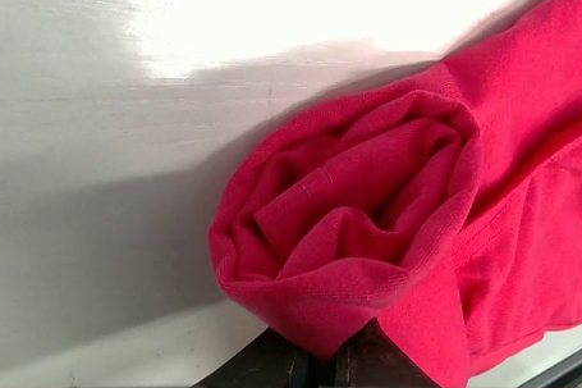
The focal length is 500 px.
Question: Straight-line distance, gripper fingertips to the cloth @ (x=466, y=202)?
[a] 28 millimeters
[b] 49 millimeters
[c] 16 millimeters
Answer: [b] 49 millimeters

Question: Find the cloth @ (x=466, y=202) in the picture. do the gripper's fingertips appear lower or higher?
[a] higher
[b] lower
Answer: [b] lower

